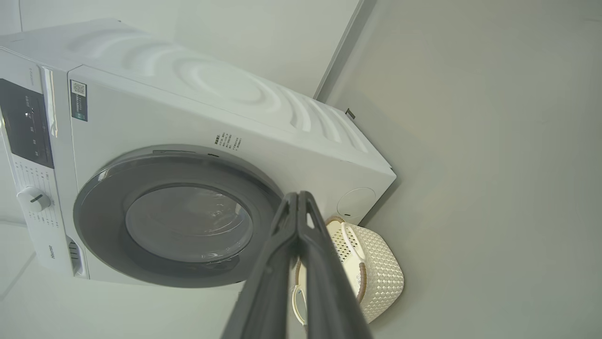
The photo places the point at [114, 314] at a depth of 1.046 m.
The camera is separated from the point at [538, 57] by 0.385 m.
The depth of the point at [531, 133] is 0.372 m.
From the camera's viewpoint, the farther of the point at [541, 29] and the point at [213, 67] is the point at [213, 67].
Measured from the camera, the point at [371, 82] is 0.835 m away.
In camera coordinates, the point at [141, 79] has a depth of 0.385 m.
The vector from the point at [141, 79] to the point at [538, 57] has a length of 0.691 m.
